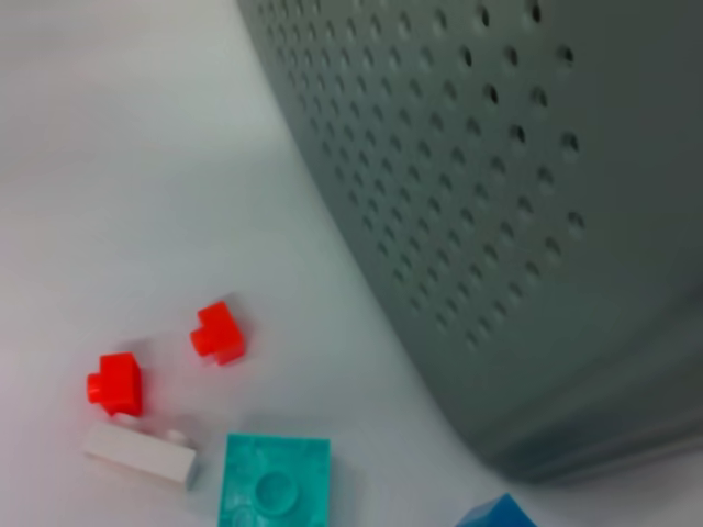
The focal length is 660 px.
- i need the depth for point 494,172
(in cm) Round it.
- about 14 centimeters
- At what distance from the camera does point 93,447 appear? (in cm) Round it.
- about 20 centimeters
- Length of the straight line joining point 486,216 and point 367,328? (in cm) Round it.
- about 10 centimeters
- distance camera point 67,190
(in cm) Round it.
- about 25 centimeters
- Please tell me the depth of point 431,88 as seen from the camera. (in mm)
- about 152 millimeters
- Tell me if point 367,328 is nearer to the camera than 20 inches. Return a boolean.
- true
